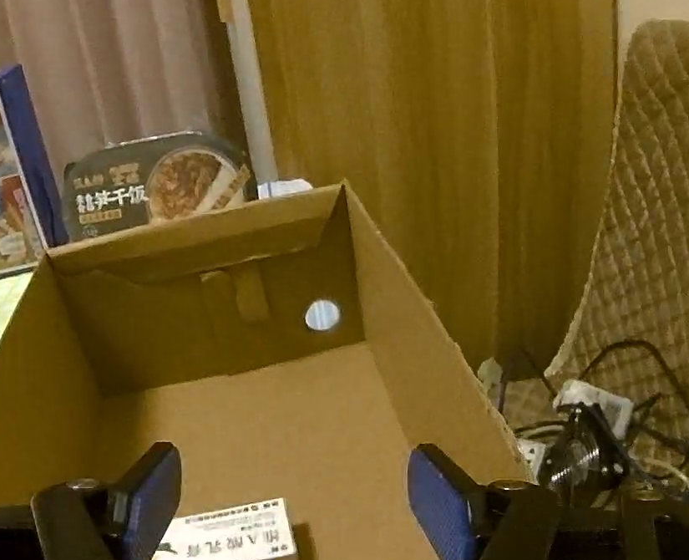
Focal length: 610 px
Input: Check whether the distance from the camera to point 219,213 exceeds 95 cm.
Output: No
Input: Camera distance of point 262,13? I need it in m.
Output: 0.676 m
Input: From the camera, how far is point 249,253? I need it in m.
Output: 0.412 m
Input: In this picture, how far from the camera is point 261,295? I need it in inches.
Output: 16.9 in
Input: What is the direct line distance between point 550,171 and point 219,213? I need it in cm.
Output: 60.8 cm
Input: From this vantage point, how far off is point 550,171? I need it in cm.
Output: 86.0 cm
